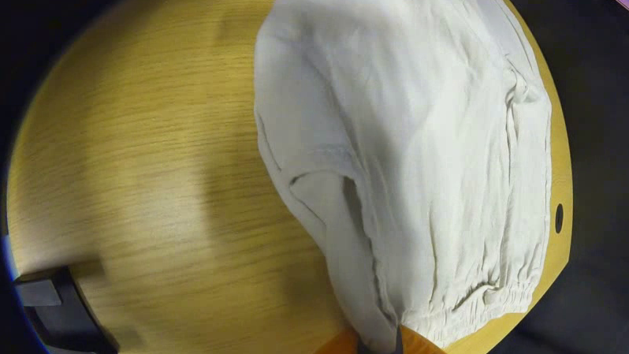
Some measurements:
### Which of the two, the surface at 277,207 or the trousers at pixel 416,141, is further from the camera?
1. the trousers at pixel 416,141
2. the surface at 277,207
1. the trousers at pixel 416,141

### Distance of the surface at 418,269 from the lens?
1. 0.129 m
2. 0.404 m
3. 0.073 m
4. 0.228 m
1. 0.129 m

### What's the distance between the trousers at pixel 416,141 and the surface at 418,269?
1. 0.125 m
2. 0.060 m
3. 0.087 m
3. 0.087 m

